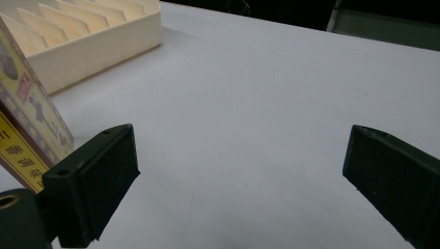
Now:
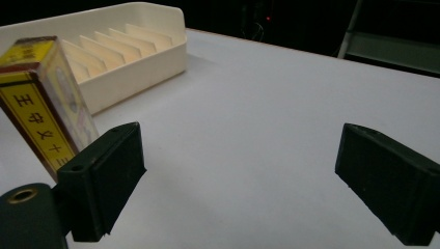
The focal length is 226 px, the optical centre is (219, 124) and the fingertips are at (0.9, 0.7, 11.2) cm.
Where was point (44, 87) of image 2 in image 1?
out of view
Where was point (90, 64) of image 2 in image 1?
[48, 33]
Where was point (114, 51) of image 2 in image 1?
[76, 19]
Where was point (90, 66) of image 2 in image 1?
[48, 35]
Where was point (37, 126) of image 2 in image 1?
out of view
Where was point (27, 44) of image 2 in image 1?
out of view
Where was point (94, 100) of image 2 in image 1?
[56, 74]
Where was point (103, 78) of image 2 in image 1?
[63, 49]
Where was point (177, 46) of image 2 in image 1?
[150, 15]
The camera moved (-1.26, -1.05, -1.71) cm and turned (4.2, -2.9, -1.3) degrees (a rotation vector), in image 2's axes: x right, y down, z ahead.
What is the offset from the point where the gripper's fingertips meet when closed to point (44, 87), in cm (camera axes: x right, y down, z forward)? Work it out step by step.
Match in image 1: out of view, so can't triangulate
Depth ≈ 11.6 cm
Right of the camera = (x − centre x) × depth / focal length = (44 − 219) × 11.6 / 226 = -9.0 cm
Down from the camera = (y − centre y) × depth / focal length = (87 − 124) × 11.6 / 226 = -1.9 cm
From the fingertips = (right, down, depth) − fingertips = (-9.0, -1.9, 11.6) − (0.9, 0.7, 11.2) = (-9.9, -2.6, 0.4) cm
Between the fingers? no
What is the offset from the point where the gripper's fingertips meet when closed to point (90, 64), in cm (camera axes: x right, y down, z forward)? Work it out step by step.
Match in image 1: (48, 33)
Lens distortion: small, but the parallax is too slight for a reliable depth
Depth ≈ 29.2 cm
Right of the camera = (x − centre x) × depth / focal length = (90 − 219) × 29.2 / 226 = -16.7 cm
Down from the camera = (y − centre y) × depth / focal length = (64 − 124) × 29.2 / 226 = -7.8 cm
From the fingertips = (right, down, depth) − fingertips = (-16.7, -7.8, 29.2) − (0.9, 0.7, 11.2) = (-17.6, -8.5, 18.0) cm
Between the fingers? no
